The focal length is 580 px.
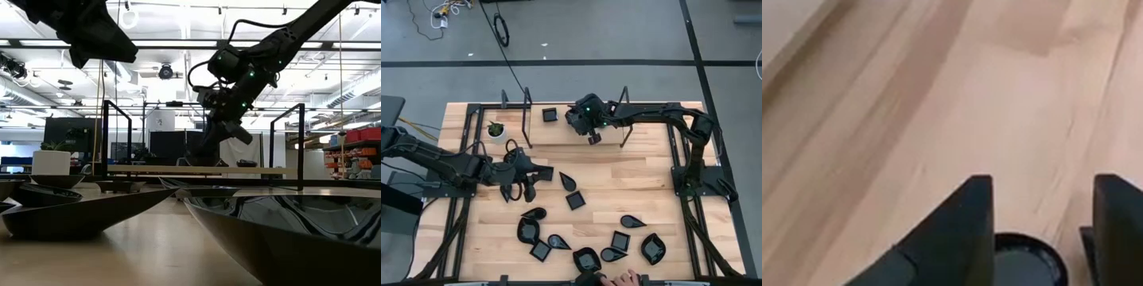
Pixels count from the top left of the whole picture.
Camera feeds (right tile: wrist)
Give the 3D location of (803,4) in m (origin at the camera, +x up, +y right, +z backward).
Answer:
(0.089, -0.094, -0.374)

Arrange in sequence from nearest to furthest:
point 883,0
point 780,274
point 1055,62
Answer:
point 780,274 < point 1055,62 < point 883,0

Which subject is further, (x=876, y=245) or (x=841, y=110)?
(x=841, y=110)

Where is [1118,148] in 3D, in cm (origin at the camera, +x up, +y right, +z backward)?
(-0.3, 10.7, -36.9)

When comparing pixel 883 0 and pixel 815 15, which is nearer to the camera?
pixel 815 15

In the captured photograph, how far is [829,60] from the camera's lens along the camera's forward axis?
0.408 meters

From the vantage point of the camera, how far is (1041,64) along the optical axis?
41.4cm

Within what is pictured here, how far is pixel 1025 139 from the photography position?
14.58 inches

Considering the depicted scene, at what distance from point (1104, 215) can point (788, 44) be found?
29.5 cm

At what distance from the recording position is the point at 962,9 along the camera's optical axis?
0.448 meters

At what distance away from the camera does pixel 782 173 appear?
0.348 metres

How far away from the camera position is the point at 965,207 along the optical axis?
9.0cm

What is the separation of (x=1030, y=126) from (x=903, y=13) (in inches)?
5.53

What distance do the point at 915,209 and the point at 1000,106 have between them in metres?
0.095

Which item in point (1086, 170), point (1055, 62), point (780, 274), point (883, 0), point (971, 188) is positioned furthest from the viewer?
point (883, 0)

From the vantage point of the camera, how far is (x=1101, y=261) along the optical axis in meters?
0.098

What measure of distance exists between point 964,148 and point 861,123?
0.221 ft

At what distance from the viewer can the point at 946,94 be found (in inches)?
15.41

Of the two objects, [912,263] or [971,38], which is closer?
[912,263]

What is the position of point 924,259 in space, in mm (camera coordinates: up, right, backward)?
(-14, -3, -73)

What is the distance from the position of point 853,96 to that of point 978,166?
0.323ft

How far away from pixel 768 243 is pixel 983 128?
0.472 ft

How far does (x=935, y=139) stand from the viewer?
1.207ft
